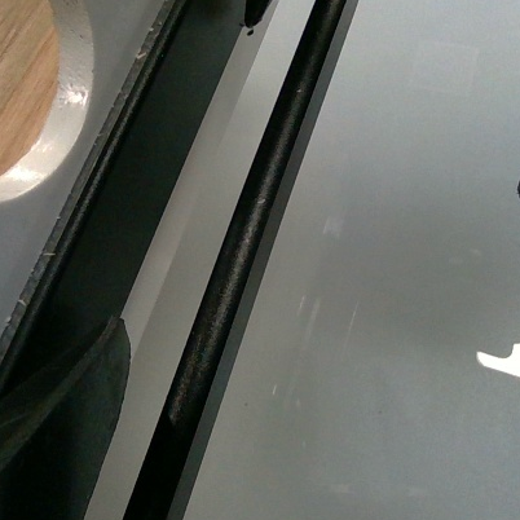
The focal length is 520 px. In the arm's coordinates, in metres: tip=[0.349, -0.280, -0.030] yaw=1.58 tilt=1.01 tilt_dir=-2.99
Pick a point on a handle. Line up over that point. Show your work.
Handle: pixel (252, 241)
Where the gripper would land: (361, 429)
Gap right in the picture ≈ -0.012 m
Gap up in the picture ≈ 0.016 m
Picture right, in the arm's axes = (cos(yaw), sin(yaw)) = (cos(1.58), sin(1.58)) = (-0.009, 1.000)
Picture up, in the arm's axes = (-sin(yaw), cos(yaw)) = (-1.000, -0.009)
Move = gap right × picture right + gap up × picture up = -0.012 × (-0.009, 1.000) + 0.016 × (-1.000, -0.009) = (-0.016, -0.012) m
Goal = tip + move = (0.349, -0.280) + (-0.016, -0.012) = (0.333, -0.292) m
Length of the move = √((-0.016)² + (-0.012)²) = 0.02000 m
Already lined up (within 0.02 m)? 0.02000 ≥ 0.02, so no
